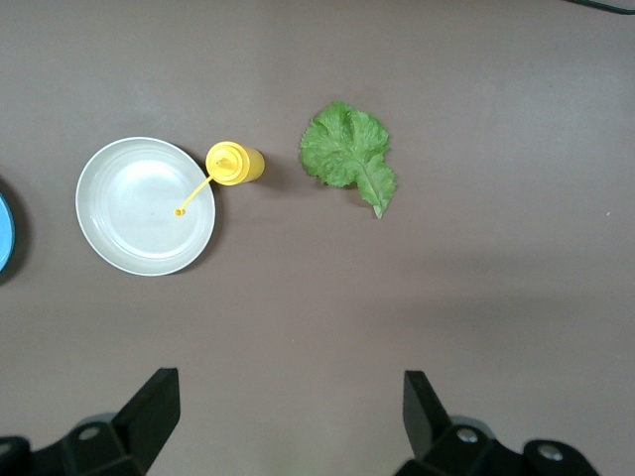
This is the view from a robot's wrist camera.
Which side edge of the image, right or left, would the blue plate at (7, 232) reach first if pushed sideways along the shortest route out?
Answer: left
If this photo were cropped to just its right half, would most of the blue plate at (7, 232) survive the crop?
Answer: no
